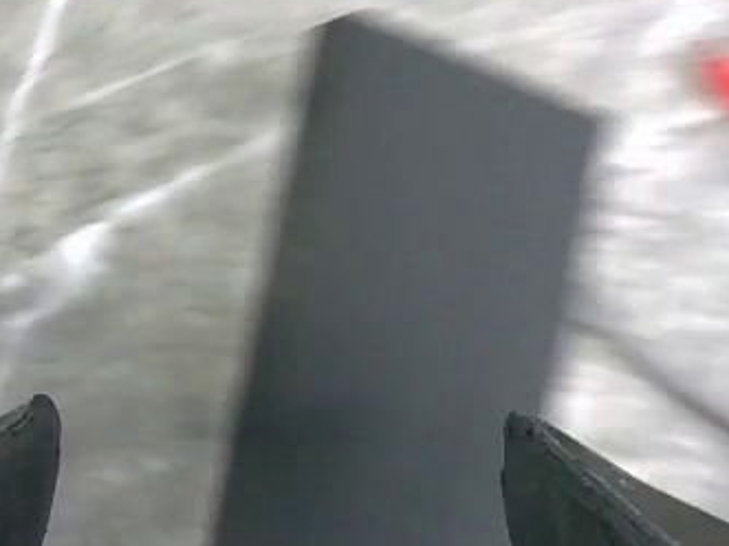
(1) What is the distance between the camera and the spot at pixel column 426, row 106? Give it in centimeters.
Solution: 24.1cm from the camera.
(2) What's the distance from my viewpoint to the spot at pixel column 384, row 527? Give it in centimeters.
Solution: It's 24.0cm away.
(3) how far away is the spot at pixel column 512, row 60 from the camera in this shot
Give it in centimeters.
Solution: Around 29.0cm.
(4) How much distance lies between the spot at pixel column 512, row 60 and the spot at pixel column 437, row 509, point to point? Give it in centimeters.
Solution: Somewhere around 14.6cm.
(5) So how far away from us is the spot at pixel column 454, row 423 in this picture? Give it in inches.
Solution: It's 9.9in away.
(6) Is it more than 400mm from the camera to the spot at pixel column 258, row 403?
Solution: No
